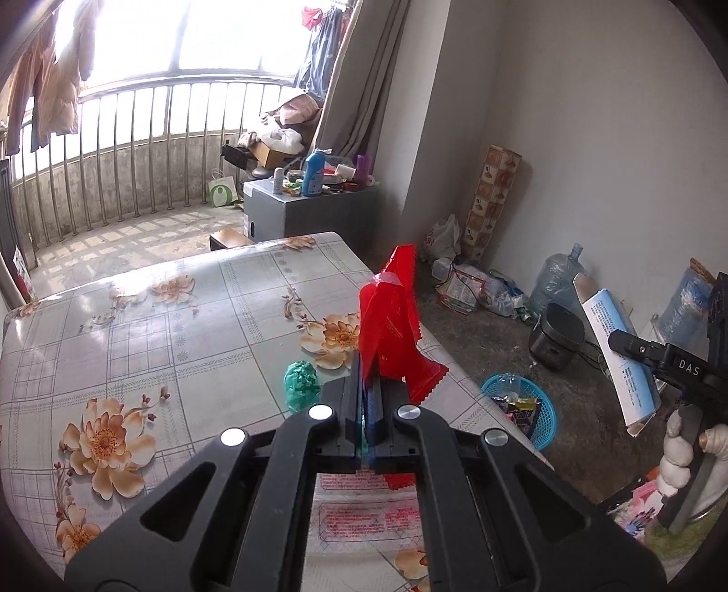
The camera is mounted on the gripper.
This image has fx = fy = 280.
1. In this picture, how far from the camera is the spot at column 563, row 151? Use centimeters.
The depth of the spot at column 563, row 151 is 116.8 cm.
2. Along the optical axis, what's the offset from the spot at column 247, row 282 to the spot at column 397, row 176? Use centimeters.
Seen from the camera, the spot at column 397, row 176 lies further off than the spot at column 247, row 282 by about 97.9 cm.
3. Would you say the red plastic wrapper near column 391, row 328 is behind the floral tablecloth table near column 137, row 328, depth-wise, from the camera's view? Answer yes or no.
No.
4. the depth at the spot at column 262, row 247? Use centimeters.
The spot at column 262, row 247 is at a depth of 50.4 cm.
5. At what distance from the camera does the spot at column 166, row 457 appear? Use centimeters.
The spot at column 166, row 457 is at a depth of 17.4 cm.
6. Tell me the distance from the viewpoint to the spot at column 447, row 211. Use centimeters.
The spot at column 447, row 211 has a depth from the camera of 167.6 cm.
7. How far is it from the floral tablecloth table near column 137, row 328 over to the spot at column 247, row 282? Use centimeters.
Going straight from the floral tablecloth table near column 137, row 328 to the spot at column 247, row 282 covers 19.3 cm.
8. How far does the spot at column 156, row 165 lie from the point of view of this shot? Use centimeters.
In camera coordinates, the spot at column 156, row 165 has a depth of 154.6 cm.
